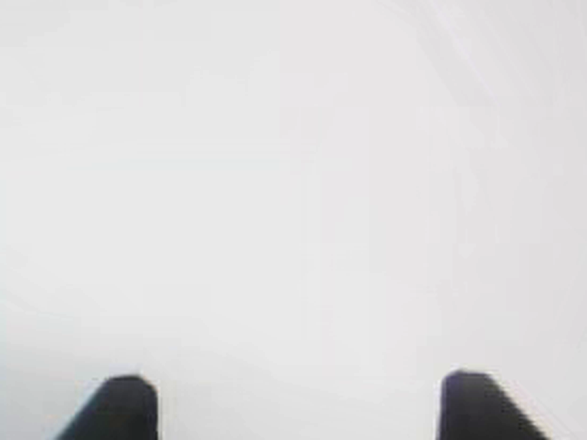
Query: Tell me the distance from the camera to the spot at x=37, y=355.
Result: It's about 12.3 in away.
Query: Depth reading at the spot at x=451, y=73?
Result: About 13.9 in.
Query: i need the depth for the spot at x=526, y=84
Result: The depth is 14.2 in.
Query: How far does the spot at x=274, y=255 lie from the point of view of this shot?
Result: About 13.1 in.
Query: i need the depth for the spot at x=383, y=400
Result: Approximately 13.3 in.
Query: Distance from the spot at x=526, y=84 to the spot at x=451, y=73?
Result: Roughly 1.1 in.
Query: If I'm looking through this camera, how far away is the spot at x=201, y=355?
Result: It's 12.8 in away.
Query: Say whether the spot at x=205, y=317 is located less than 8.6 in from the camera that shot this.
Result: no
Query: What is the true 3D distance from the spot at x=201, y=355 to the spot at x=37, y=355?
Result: Approximately 1.9 in.
